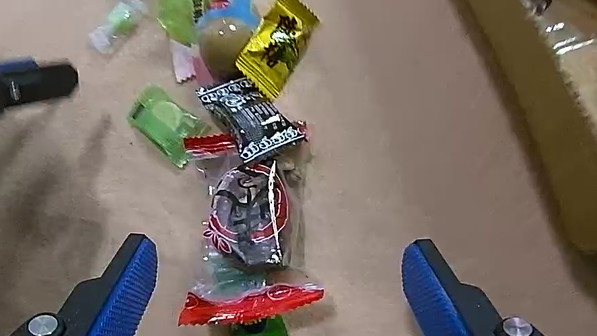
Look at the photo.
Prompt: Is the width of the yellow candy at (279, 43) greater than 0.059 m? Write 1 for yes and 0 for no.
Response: 0

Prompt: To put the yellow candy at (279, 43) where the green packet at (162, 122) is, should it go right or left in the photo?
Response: left

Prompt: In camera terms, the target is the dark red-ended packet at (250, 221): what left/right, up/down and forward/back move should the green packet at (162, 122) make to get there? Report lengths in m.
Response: 0.047 m right, 0.039 m down, 0.050 m back

